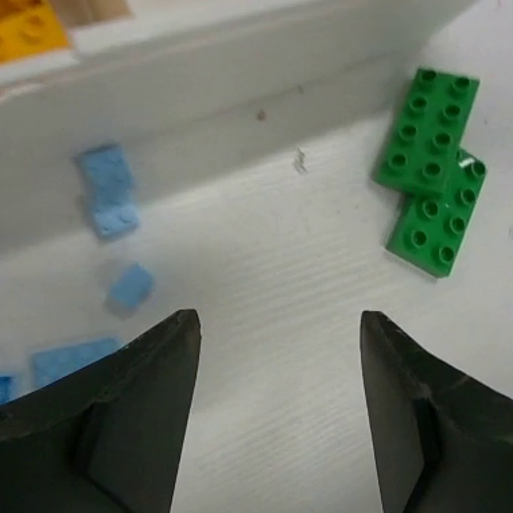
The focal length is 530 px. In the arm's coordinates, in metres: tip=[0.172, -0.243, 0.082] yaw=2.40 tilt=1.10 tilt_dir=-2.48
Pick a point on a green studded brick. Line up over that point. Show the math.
Green studded brick: at (428, 236)
Going straight down, the gripper lands at: (235, 334)
Gap right in the image ≈ 0.088 m
Gap up in the image ≈ 0.046 m
Image right, in the arm's axes = (cos(yaw), sin(yaw)) = (cos(2.40), sin(2.40)) = (-0.737, 0.675)
Image up, in the arm's axes = (-sin(yaw), cos(yaw)) = (-0.675, -0.737)
Move = gap right · image right + gap up · image up = 0.088 · (-0.737, 0.675) + 0.046 · (-0.675, -0.737) = (-0.096, 0.025) m
Goal = tip + move = (0.172, -0.243) + (-0.096, 0.025) = (0.076, -0.218) m
Length of the move = √((-0.096)² + 0.025²) = 0.099 m
Already lined up (within 0.02 m)? 0.099 ≥ 0.02, so no
